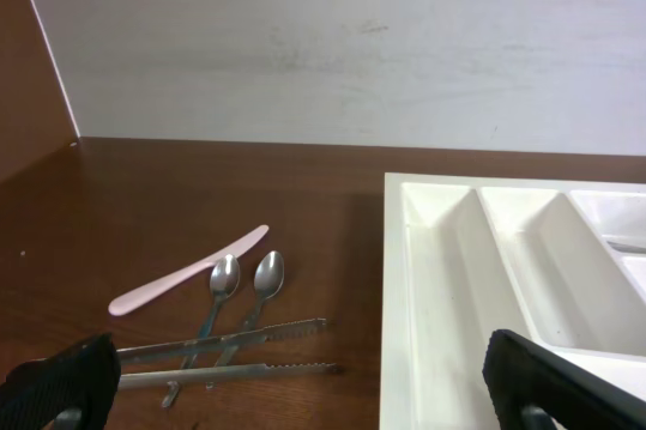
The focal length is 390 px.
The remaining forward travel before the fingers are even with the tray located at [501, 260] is 18.8 centimetres.
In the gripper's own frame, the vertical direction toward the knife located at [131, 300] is down.
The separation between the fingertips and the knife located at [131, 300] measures 29.7 centimetres.
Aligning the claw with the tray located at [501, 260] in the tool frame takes 15.5 centimetres to the right and 9.4 centimetres down.
